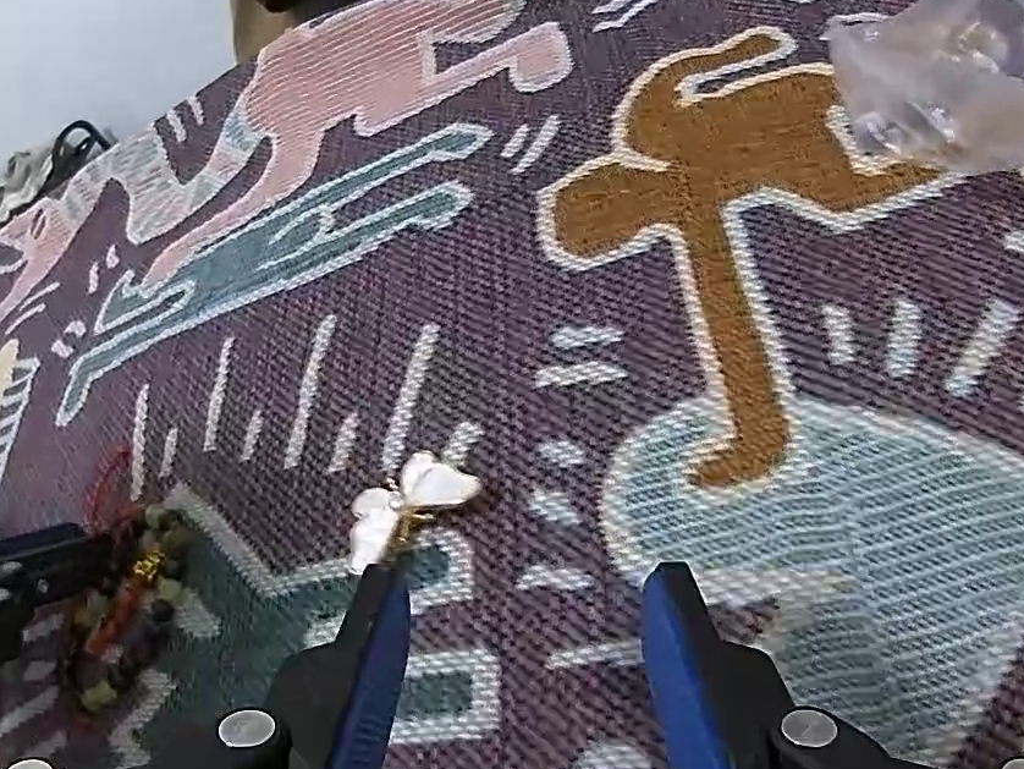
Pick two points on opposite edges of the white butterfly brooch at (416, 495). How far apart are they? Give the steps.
Real size: about 3.5 cm
Opposite edges: (351, 542), (456, 467)
Size in the image = sqrt((456 - 351)^2 + (542 - 467)^2) = 129 px
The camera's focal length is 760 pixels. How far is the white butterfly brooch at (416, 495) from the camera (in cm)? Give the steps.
Distance from the camera = focal length * real size / size in the image = 760 * 3.5 / 129 = 20.6 cm
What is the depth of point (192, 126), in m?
0.40
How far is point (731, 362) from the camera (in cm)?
19.1
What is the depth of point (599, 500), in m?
0.18
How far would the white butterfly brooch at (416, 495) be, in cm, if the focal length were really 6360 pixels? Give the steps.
Distance from the camera = focal length * real size / size in the image = 6360 * 3.5 / 129 = 172.6 cm
